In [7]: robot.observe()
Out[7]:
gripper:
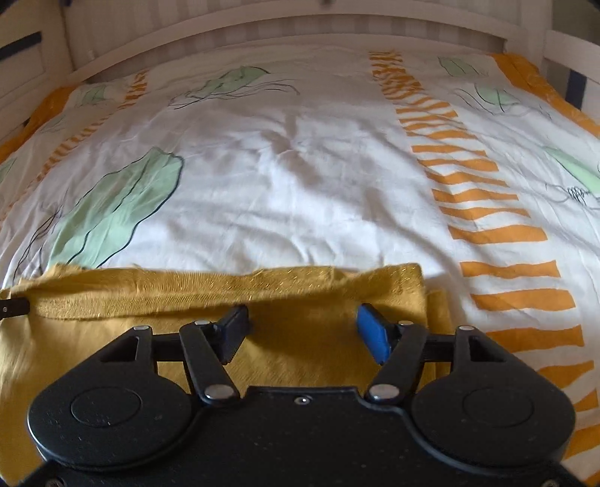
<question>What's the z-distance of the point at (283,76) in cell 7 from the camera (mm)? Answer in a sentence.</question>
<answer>I'd estimate 569 mm.</answer>
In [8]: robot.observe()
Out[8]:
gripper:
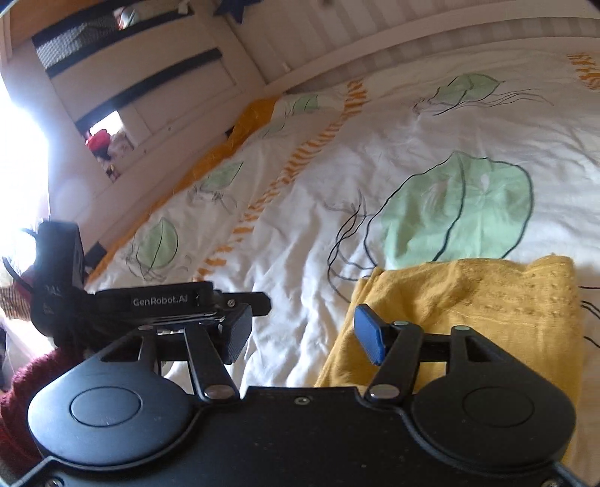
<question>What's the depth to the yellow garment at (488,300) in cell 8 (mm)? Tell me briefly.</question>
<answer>Somewhere near 181 mm.</answer>
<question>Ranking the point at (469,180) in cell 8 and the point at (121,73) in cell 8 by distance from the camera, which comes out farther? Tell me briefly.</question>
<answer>Farther: the point at (121,73) in cell 8</answer>
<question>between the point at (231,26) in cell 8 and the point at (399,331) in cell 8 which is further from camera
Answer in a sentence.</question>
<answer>The point at (231,26) in cell 8 is deeper.</answer>
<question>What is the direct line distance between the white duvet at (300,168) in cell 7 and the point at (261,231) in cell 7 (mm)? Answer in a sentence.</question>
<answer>They're about 86 mm apart.</answer>
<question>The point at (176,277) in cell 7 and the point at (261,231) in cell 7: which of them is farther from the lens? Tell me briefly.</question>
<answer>the point at (261,231) in cell 7</answer>
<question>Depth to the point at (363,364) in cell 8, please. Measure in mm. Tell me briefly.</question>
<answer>About 218 mm from the camera.</answer>
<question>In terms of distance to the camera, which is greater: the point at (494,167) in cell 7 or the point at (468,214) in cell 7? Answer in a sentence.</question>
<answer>The point at (494,167) in cell 7 is further.</answer>
